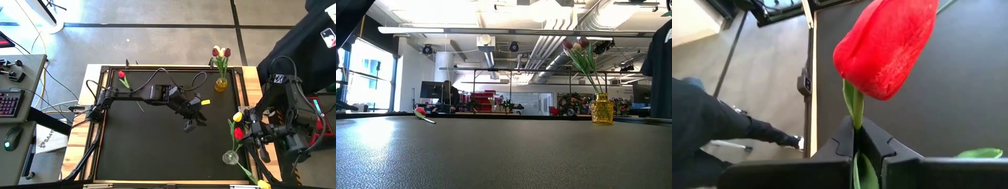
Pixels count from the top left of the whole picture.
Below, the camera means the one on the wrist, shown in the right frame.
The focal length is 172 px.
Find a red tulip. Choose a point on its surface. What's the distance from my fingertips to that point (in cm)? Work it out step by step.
Where the fingertips would meet: pixel (859, 123), depth: about 10.9 cm
Red tulip: pixel (887, 43), depth: about 7.6 cm
Forward = object depth - fingertip depth = 7.6 - 10.9 = -3.3 cm
Right of the fingertips: about 0.9 cm
Down from the fingertips: about -4.2 cm
Straight-line distance = sqrt(forward^2 + right^2 + down^2) = sqrt((-3.3)^2 + 0.9^2 + (-4.2)^2) = 5.4 cm
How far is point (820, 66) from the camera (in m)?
0.602
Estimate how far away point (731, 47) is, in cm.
251.1
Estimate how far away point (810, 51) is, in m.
0.656
